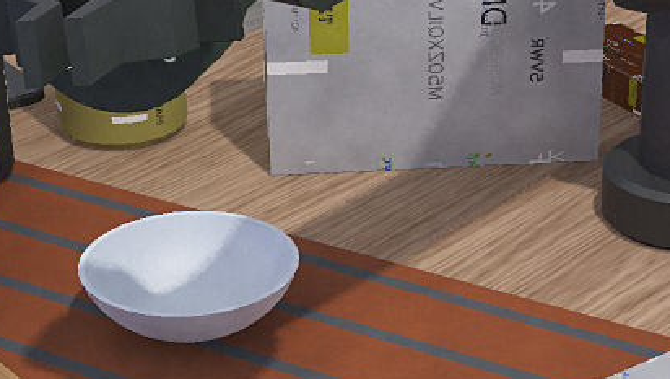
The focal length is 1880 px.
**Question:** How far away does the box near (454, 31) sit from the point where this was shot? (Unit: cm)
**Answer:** That's 109.9 centimeters.

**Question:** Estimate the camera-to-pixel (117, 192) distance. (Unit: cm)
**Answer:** About 111.5 centimeters.

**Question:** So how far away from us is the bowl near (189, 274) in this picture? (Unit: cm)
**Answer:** About 101.1 centimeters.

